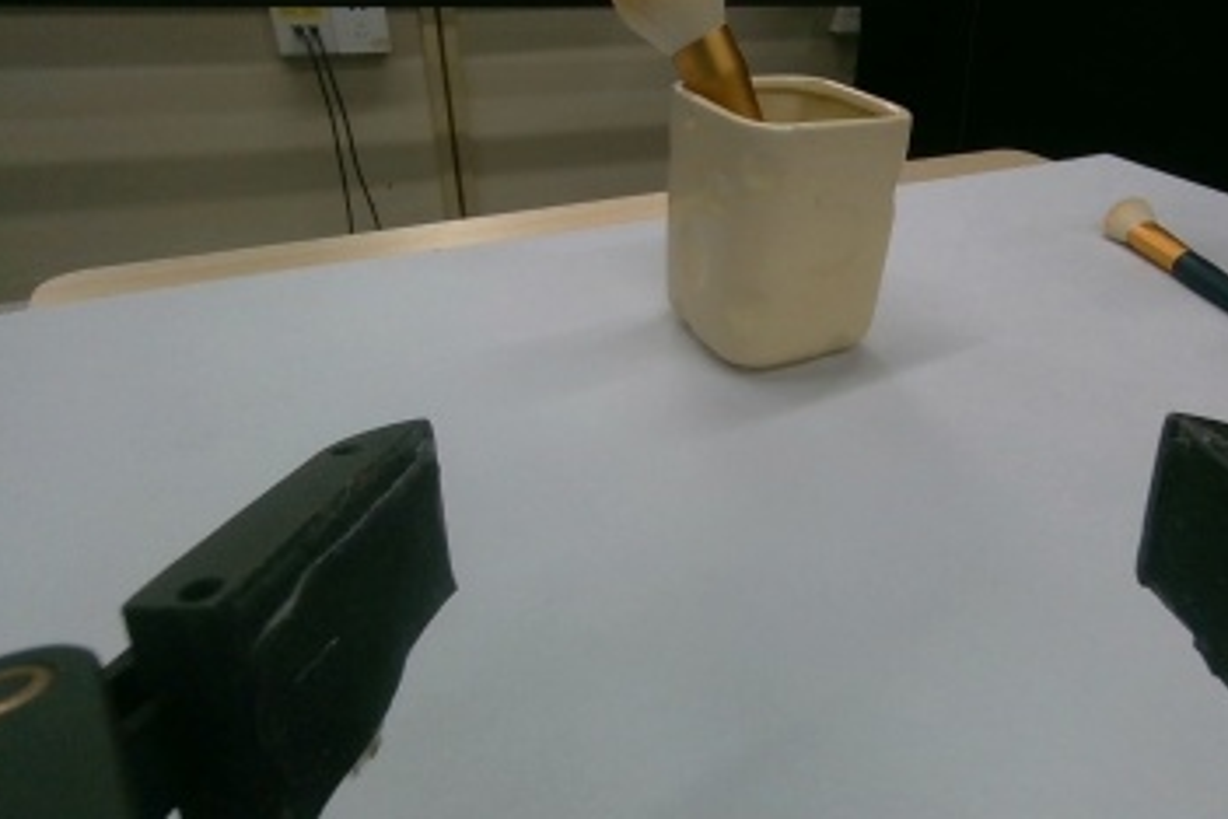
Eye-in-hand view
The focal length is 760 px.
The cup at (x=781, y=218) measures 95 mm across.
